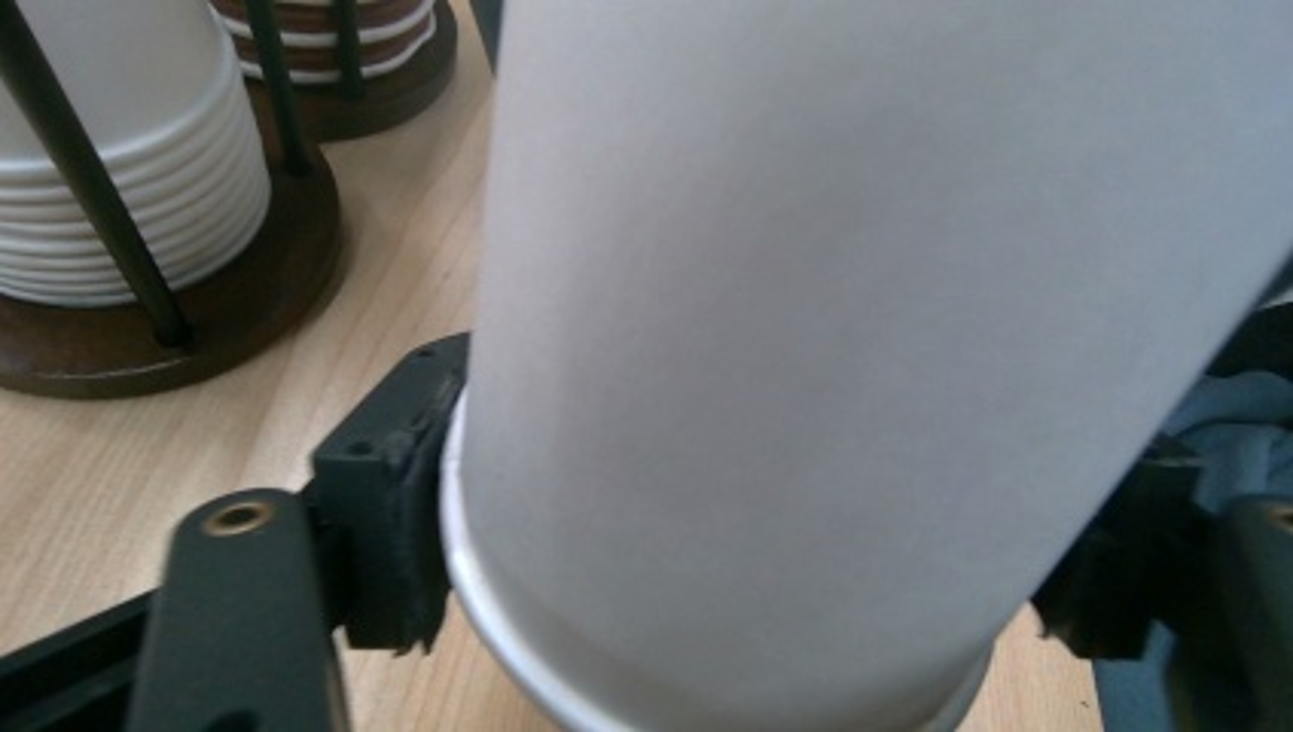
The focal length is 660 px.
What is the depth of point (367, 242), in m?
0.21
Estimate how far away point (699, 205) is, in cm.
4.6
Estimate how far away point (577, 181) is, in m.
0.05
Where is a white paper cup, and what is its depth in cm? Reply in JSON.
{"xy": [855, 333], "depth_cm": 4.7}
